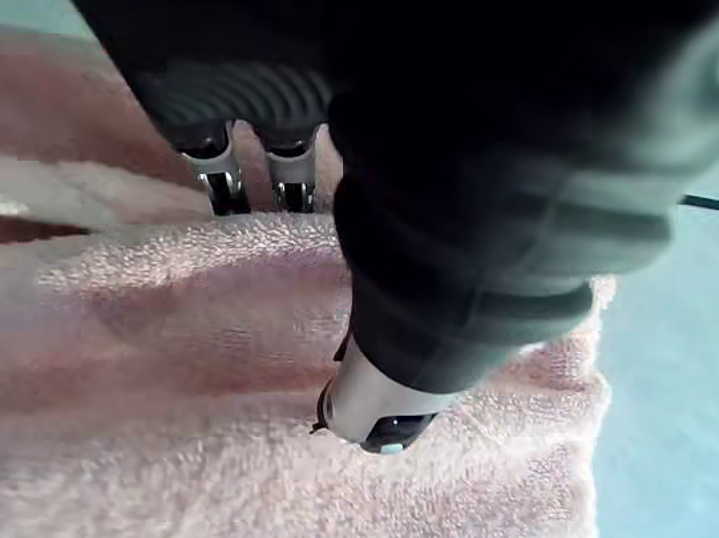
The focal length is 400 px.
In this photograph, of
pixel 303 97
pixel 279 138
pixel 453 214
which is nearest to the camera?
pixel 453 214

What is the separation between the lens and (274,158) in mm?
126

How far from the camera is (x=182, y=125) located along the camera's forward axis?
3.89 inches

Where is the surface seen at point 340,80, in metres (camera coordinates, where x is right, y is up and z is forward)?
(-0.003, 0.027, 0.061)

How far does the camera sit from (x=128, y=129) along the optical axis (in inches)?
6.53

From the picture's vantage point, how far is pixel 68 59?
168 millimetres

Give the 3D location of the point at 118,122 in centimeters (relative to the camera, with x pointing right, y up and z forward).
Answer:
(-9.8, 5.9, 16.6)

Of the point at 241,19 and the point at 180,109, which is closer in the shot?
the point at 241,19

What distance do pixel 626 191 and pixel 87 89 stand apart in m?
0.197

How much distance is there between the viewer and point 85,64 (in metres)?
0.168

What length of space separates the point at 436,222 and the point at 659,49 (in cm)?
2.8

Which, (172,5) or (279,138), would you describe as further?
(279,138)

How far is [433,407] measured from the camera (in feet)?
0.271

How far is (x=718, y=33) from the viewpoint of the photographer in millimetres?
42

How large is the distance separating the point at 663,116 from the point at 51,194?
19.3cm

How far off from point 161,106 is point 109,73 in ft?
0.349

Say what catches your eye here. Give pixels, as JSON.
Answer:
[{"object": "towel", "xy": [176, 474]}]

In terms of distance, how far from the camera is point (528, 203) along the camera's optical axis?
2.01 inches
